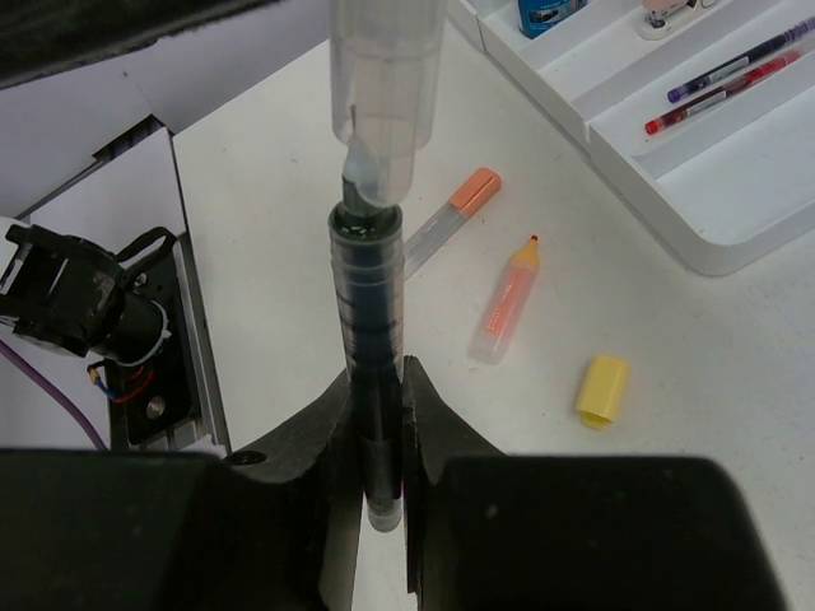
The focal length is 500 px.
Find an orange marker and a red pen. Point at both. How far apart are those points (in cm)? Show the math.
Orange marker: at (506, 301), depth ~ 35.8 cm
Red pen: at (715, 99), depth ~ 37.0 cm
Offset across the image ~ 22.0 cm
Depth offset = 37.0 - 35.8 = 1.2 cm
Straight-line distance = sqrt(offset across the image**2 + depth offset**2) = sqrt(22.0**2 + 1.2**2) = 22.0 cm
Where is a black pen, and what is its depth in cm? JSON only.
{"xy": [369, 343], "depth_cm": 8.1}
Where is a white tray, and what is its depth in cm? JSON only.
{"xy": [765, 153], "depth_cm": 34.6}
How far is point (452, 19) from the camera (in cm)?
51.4
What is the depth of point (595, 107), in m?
0.40
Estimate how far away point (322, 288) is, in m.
0.43
